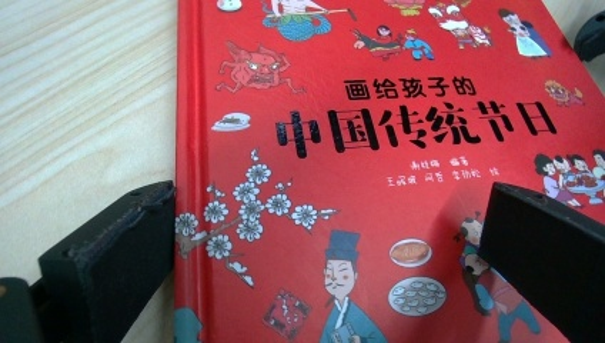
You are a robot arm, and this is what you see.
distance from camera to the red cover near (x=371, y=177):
9.5 centimetres
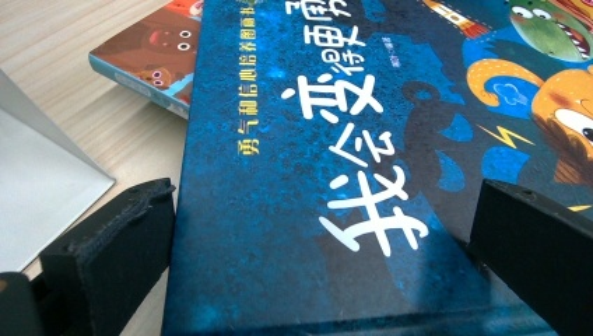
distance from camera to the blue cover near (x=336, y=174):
9.4 centimetres
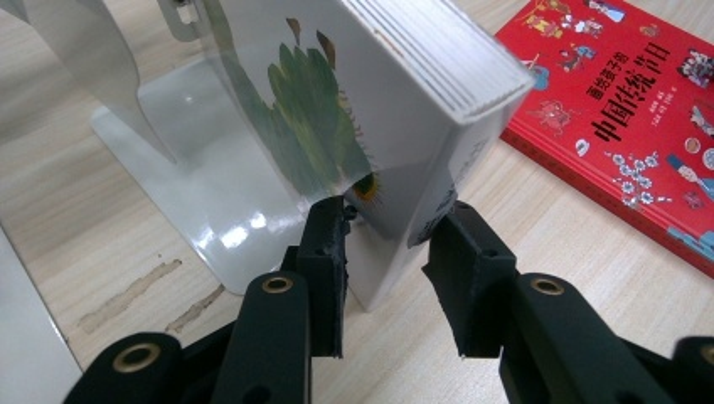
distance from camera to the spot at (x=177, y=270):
16.3 centimetres
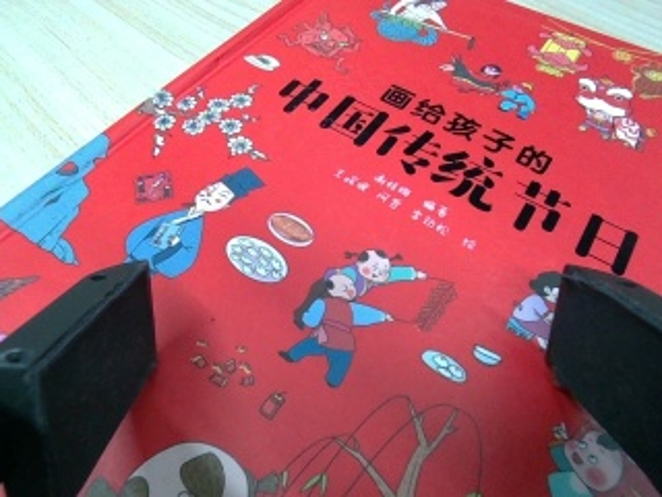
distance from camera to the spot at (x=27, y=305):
10.0 centimetres
